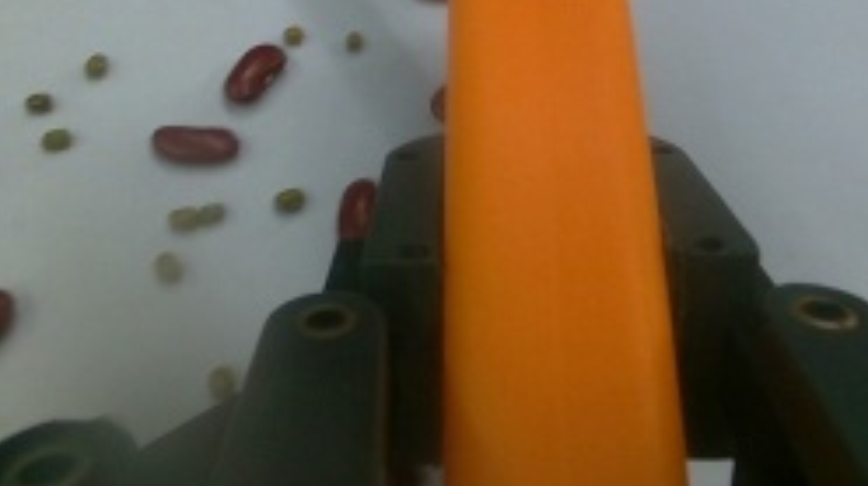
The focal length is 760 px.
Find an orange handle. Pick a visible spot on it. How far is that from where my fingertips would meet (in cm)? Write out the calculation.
Where the fingertips would meet: at (520, 196), depth ≈ 11.2 cm
Orange handle: at (561, 442), depth ≈ 6.6 cm
Forward = object depth - fingertip depth = 6.6 - 11.2 = -4.6 cm
Right of the fingertips ≈ 0.0 cm
Down from the fingertips ≈ 1.9 cm
Total distance = sqrt(forward^2 + right^2 + down^2) = sqrt((-4.6)^2 + 0.0^2 + 1.9^2) = 5.0 cm
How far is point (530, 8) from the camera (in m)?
0.085
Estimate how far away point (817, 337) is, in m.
0.066
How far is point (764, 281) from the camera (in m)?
0.081
